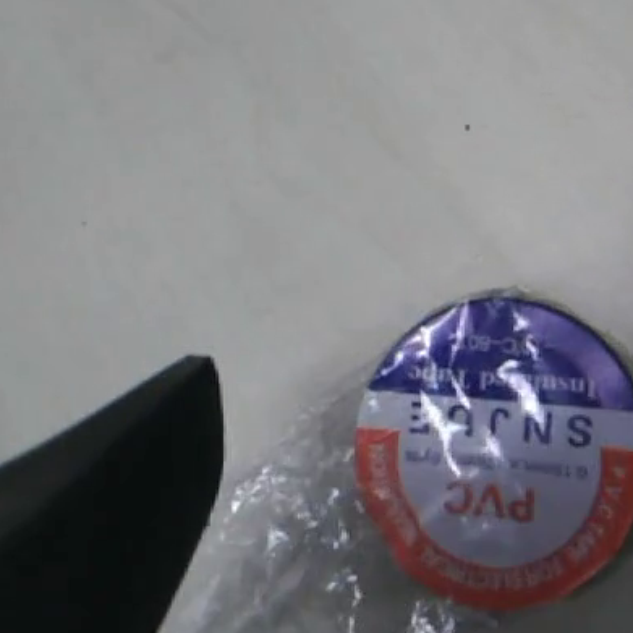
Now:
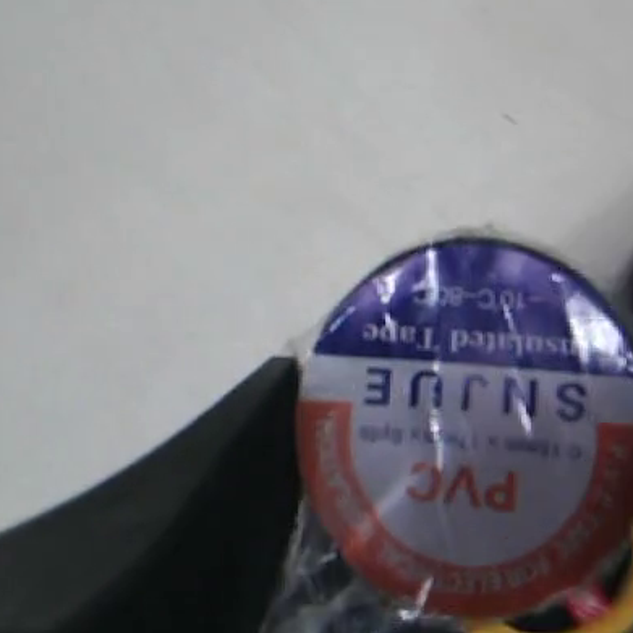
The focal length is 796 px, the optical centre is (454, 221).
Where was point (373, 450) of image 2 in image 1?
moved
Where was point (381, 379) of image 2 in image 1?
moved
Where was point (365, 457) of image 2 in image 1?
moved
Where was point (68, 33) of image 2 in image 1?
[104, 154]
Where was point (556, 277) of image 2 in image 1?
moved
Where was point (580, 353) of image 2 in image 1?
moved
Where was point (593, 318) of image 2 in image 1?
moved
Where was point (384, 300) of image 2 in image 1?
moved
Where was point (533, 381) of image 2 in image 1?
moved
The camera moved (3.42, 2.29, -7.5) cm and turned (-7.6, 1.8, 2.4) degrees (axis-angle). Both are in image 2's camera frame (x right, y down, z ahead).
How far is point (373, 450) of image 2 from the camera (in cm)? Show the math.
Match in image 1: it moved, so can't triangulate
Depth ≈ 9.9 cm
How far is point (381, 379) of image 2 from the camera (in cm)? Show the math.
Match in image 1: it moved, so can't triangulate
Depth ≈ 10.1 cm
